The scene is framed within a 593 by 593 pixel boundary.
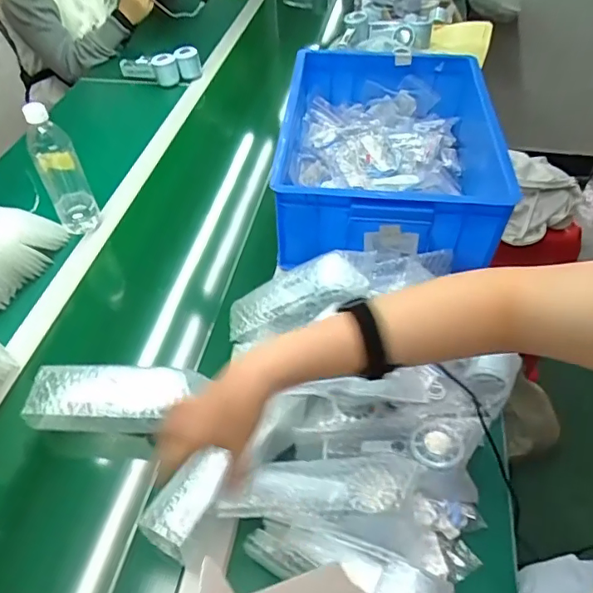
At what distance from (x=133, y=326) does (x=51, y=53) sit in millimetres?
764

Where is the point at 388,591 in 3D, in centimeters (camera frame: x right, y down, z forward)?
(8.2, 26.5, 45.7)

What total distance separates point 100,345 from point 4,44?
1282mm

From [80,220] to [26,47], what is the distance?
0.846 metres

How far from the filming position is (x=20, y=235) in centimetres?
76.7

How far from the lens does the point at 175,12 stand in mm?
1447

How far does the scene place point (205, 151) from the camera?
1.709 metres

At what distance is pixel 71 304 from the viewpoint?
995 mm

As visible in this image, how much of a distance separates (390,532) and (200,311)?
1.556m

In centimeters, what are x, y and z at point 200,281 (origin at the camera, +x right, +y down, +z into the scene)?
(-41.2, -6.6, 218.8)

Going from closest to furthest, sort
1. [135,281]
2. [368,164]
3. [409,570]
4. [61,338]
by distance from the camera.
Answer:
[409,570] < [368,164] < [61,338] < [135,281]

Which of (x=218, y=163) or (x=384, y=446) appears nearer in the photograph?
(x=384, y=446)

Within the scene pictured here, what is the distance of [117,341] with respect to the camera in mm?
1057

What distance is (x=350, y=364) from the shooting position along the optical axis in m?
0.383

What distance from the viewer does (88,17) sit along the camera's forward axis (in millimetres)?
1399

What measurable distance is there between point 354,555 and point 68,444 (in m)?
0.388

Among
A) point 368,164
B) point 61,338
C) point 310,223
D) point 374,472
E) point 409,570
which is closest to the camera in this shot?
point 409,570

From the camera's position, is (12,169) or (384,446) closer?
(384,446)

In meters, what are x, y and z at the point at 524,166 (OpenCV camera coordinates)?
(0.501, -0.286, 1.121)

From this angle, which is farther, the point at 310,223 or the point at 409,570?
the point at 310,223

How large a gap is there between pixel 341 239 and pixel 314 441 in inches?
12.82

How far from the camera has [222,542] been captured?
53.6cm

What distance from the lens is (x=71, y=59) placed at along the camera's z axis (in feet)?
4.271
